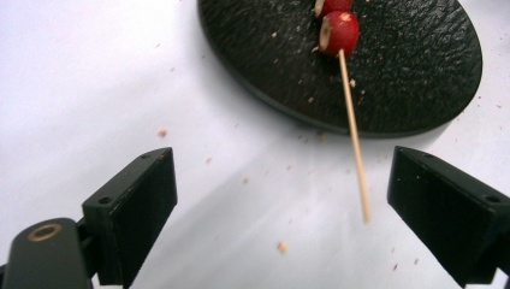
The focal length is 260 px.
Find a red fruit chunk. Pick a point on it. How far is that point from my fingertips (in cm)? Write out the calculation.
Where the fingertips would meet: at (277, 162), depth ≈ 11.4 cm
Red fruit chunk: at (341, 24), depth ≈ 16.1 cm
Forward = object depth - fingertip depth = 16.1 - 11.4 = 4.7 cm
Right of the fingertips ≈ 4.4 cm
Down from the fingertips ≈ -8.2 cm
Total distance = sqrt(forward^2 + right^2 + down^2) = sqrt(4.7^2 + 4.4^2 + (-8.2)^2) = 10.4 cm
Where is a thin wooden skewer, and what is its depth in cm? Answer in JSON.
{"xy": [366, 206], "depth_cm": 14.9}
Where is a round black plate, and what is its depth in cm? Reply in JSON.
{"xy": [415, 59], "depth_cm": 19.1}
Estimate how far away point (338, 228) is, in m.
0.14
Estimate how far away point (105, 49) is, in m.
0.17
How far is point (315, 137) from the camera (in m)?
0.17
